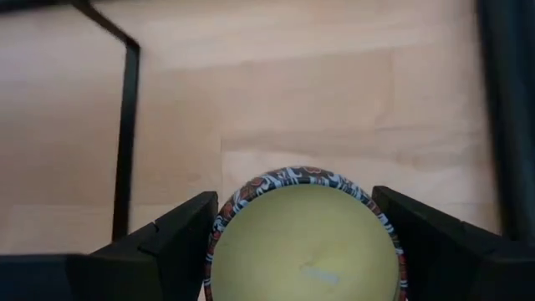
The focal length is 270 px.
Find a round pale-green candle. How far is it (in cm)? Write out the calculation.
Position in the image: (303, 243)
Opposite edges: (211, 233), (395, 233)
Size in pixels = 395 − 211 = 184 px
Real size ≈ 5.6 cm
Distance from the camera = focal length × real size ÷ size in pixels = 270 × 5.6 ÷ 184 = 8.2 cm
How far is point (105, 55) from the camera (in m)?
0.21
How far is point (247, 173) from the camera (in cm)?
17.7
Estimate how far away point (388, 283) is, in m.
0.08
